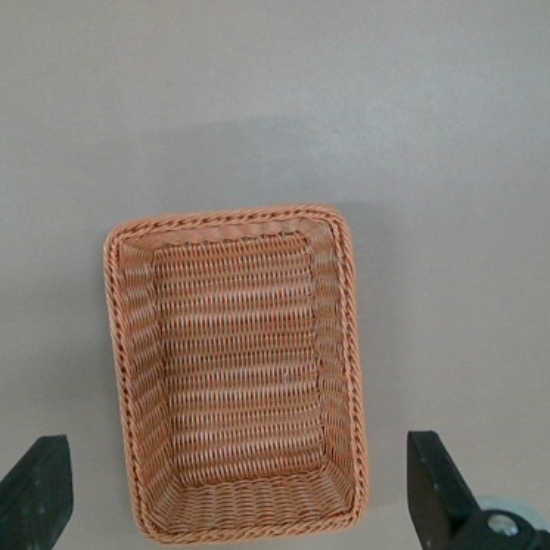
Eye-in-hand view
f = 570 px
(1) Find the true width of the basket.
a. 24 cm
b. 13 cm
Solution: a.
